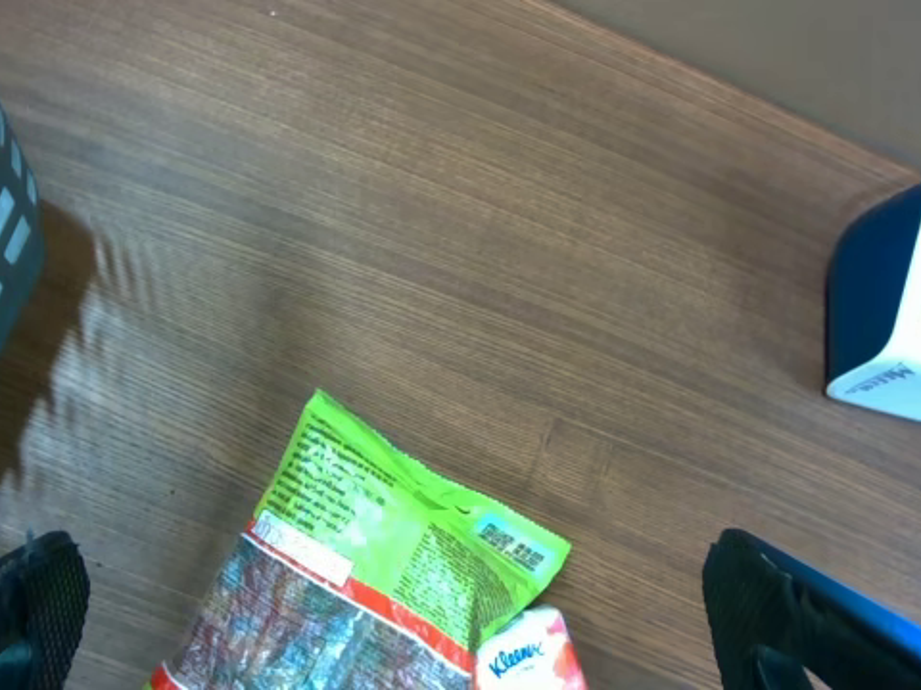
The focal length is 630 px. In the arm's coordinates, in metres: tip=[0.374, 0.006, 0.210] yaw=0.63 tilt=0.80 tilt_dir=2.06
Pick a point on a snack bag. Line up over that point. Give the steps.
Snack bag: pixel (386, 566)
Going straight down, the gripper lands at: (331, 563)
Offset right in the picture ≈ 0.023 m
Offset up in the picture ≈ -0.001 m
Picture right, in the arm's axes = (cos(yaw), sin(yaw)) = (cos(0.63), sin(0.63)) = (0.808, 0.589)
Picture up, in the arm's axes = (-sin(yaw), cos(yaw)) = (-0.589, 0.808)
Move = offset right * picture right + offset up * picture up = 0.023 * (0.808, 0.589) + (-0.001) * (-0.589, 0.808) = (0.019, 0.013) m
Target = tip + move = (0.374, 0.006) + (0.019, 0.013) = (0.393, 0.019) m
Length of the move = sqrt(0.019^2 + 0.013^2) = 0.023 m
Lined up to begin with (within 0.02 m)? 0.023 >= 0.02, so no
